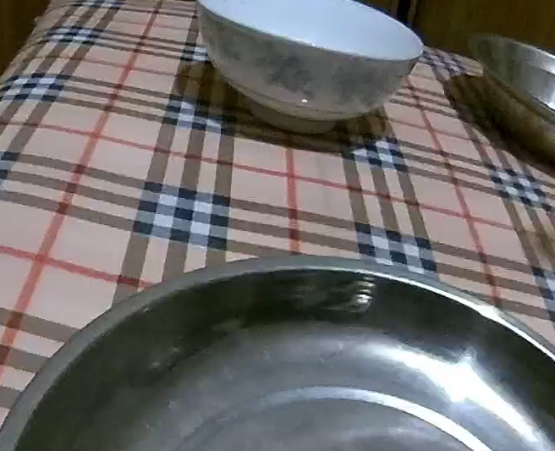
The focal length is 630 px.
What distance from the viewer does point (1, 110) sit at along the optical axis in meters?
0.324

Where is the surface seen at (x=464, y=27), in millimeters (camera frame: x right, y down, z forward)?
(232, -243, 719)

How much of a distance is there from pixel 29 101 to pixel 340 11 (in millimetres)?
205

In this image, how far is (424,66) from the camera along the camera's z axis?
1.752ft

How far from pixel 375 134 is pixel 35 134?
0.206m

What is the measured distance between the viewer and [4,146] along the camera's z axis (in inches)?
11.42

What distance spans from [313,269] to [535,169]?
0.922 ft

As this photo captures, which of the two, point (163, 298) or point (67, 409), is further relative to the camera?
point (163, 298)

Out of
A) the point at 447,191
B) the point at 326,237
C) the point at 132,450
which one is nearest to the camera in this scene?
the point at 132,450

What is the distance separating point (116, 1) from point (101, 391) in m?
0.446

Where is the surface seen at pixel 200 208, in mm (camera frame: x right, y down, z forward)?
(-35, -8, 291)

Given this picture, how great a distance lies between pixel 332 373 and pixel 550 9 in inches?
26.37

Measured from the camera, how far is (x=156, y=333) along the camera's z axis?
0.179 meters

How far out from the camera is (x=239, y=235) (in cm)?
28.2

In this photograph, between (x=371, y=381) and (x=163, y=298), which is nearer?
(x=163, y=298)

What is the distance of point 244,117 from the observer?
0.376 metres

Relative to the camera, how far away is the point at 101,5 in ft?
1.670

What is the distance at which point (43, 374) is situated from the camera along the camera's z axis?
150mm

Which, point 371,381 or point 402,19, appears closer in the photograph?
point 371,381

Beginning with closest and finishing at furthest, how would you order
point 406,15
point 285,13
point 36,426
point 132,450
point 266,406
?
point 36,426
point 132,450
point 266,406
point 285,13
point 406,15

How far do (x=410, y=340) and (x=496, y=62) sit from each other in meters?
0.341

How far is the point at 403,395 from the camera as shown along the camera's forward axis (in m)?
0.207

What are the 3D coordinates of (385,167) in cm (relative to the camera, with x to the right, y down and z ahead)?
(6.3, -3.4, 36.4)
